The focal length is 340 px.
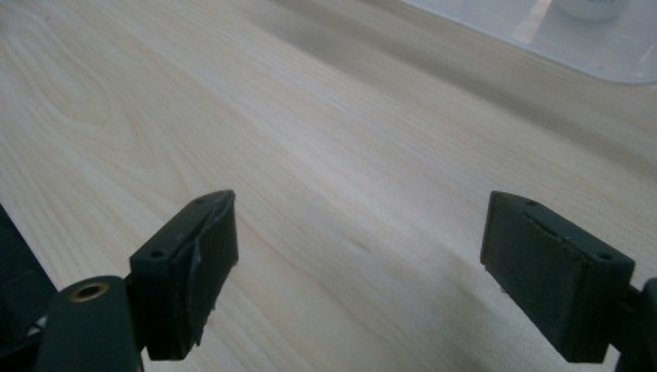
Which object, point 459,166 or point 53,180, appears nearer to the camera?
point 459,166

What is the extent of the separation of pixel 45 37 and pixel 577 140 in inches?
12.06

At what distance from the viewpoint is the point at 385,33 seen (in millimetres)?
174

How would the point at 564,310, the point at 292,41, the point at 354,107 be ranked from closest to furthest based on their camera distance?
the point at 564,310 → the point at 354,107 → the point at 292,41

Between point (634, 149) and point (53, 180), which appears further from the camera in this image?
point (53, 180)

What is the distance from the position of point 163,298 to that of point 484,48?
0.168 metres

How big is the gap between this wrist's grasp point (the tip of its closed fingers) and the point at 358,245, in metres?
0.024

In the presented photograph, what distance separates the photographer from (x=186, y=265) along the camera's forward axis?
67 millimetres

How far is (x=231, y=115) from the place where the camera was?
16.6 centimetres

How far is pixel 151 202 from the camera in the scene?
0.151m

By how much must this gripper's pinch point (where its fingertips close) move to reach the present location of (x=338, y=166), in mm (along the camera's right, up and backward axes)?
(-4, 15, -33)

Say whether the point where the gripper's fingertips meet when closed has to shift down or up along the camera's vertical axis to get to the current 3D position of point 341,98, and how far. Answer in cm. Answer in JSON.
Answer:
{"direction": "up", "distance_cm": 4.8}

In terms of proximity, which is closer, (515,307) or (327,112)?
(515,307)

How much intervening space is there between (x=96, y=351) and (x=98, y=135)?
0.525 feet

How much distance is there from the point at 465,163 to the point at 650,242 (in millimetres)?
65

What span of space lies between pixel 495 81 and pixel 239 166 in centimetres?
12.2

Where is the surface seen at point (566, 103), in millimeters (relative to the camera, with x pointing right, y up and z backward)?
(101, 35, -142)

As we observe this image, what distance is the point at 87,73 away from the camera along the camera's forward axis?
19.7 centimetres

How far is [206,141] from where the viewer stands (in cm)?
16.1

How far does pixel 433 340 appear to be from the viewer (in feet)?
0.368

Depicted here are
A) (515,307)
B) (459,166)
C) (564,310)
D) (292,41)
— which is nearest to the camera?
(564,310)

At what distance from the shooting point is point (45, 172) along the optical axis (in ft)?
0.551

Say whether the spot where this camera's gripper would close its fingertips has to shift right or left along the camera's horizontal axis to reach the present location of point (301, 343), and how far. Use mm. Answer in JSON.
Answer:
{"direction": "left", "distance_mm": 18}

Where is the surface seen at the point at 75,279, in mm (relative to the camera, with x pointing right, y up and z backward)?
(-106, -39, -140)

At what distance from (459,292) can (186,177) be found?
124mm

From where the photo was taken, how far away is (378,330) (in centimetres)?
11.6

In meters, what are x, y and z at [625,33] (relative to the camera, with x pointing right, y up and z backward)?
(0.135, 0.069, -0.152)
